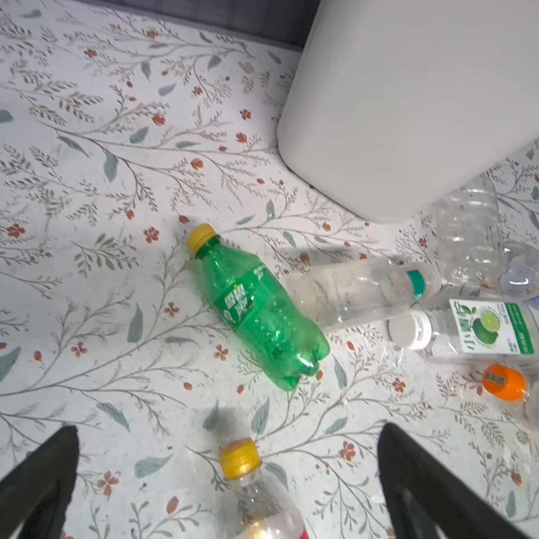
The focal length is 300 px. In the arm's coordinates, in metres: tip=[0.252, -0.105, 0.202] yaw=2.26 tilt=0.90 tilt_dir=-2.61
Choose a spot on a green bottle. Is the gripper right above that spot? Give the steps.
Green bottle: pixel (281, 335)
Going straight down, the gripper lands at: (181, 425)
Error right in the image ≈ 0.076 m
Error up in the image ≈ 0.064 m
Image right, in the arm's axes = (cos(yaw), sin(yaw)) = (cos(2.26), sin(2.26)) = (-0.636, 0.772)
Image up, in the arm's axes = (-sin(yaw), cos(yaw)) = (-0.772, -0.636)
Move = error right × image right + error up × image up = 0.076 × (-0.636, 0.772) + 0.064 × (-0.772, -0.636) = (-0.098, 0.018) m
Goal = tip + move = (0.252, -0.105) + (-0.098, 0.018) = (0.154, -0.087) m
Length of the move = √((-0.098)² + 0.018²) = 0.100 m
Lined up (within 0.02 m)? 0.100 ≥ 0.02, so no
